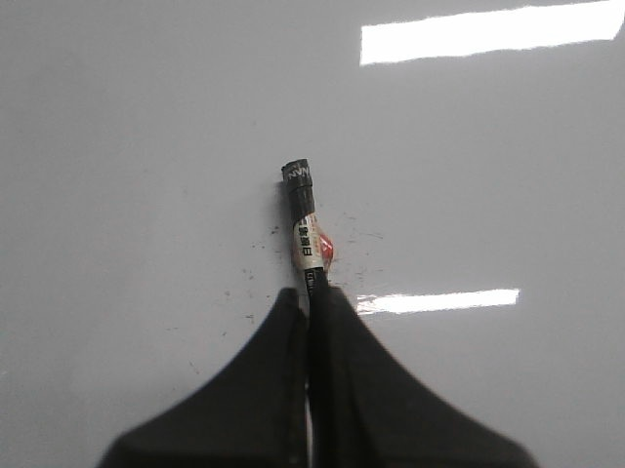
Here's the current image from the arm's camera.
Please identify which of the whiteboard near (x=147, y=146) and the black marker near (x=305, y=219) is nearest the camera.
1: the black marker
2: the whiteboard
1
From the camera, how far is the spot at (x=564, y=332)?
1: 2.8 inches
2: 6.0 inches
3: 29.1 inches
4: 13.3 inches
4
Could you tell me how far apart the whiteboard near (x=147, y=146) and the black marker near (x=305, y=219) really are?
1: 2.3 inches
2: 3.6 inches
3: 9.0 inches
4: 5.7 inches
4
